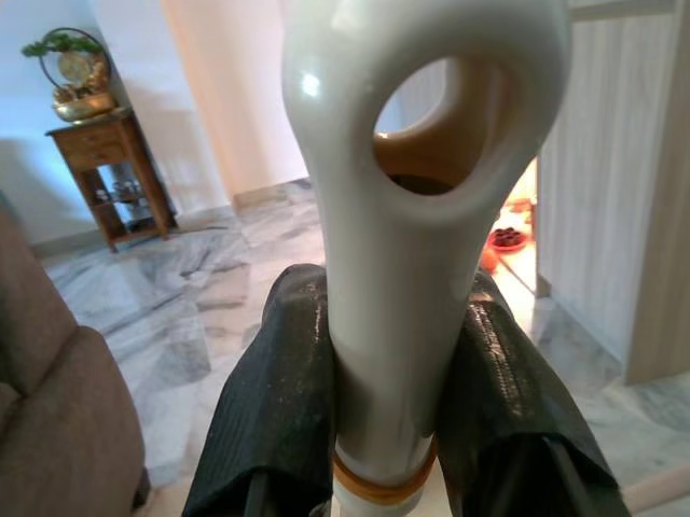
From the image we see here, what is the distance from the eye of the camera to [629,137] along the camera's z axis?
774 millimetres

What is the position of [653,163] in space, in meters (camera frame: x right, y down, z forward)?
(0.510, -0.156, 0.734)

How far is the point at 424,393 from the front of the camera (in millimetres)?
69

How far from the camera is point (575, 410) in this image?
0.227 feet

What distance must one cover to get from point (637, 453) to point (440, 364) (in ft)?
3.250

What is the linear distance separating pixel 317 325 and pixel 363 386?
0.012 metres

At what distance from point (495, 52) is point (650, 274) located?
0.945m

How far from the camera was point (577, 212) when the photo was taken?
0.989 metres

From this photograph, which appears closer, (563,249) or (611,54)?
(611,54)

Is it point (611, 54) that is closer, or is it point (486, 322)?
point (486, 322)

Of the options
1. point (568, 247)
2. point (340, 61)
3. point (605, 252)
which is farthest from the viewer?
point (568, 247)

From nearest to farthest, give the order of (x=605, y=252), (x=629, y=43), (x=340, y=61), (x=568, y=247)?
(x=340, y=61), (x=629, y=43), (x=605, y=252), (x=568, y=247)

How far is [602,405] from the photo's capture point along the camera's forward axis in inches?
36.63

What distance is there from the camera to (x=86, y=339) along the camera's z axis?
804 millimetres

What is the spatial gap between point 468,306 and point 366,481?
0.134ft

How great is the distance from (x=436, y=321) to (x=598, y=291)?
1.071m

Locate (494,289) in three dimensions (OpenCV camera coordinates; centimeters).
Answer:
(2.7, 0.6, 8.2)

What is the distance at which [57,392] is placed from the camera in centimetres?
73.7

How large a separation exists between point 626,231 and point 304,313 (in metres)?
0.940

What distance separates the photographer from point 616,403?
92.9 centimetres

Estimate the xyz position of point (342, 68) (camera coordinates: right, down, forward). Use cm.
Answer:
(-0.1, -2.4, 5.5)

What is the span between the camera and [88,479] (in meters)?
0.743

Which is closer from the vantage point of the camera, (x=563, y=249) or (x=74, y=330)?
(x=74, y=330)
